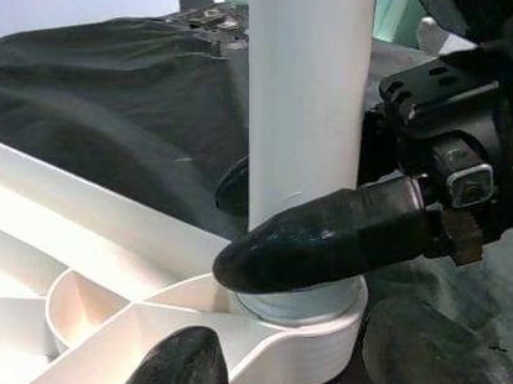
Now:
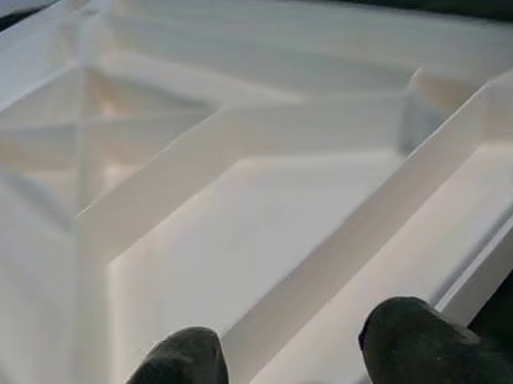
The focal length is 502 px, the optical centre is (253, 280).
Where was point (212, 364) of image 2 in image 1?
on the gripper
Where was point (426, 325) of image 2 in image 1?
on the gripper
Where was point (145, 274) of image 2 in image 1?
out of view
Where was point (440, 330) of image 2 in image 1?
on the gripper
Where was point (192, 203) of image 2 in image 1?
out of view
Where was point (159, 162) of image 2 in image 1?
out of view
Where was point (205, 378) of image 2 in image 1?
on the gripper
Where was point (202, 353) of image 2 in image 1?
on the gripper
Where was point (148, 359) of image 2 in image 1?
on the gripper
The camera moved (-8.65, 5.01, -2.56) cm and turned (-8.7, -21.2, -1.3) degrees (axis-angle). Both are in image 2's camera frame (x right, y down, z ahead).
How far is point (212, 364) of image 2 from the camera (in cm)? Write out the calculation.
Same point in image 1: it moves with the camera, so can't triangulate
Estimated depth: about 8.8 cm
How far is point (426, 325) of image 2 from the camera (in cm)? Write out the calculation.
Same point in image 1: it moves with the camera, so can't triangulate
Estimated depth: about 8.4 cm
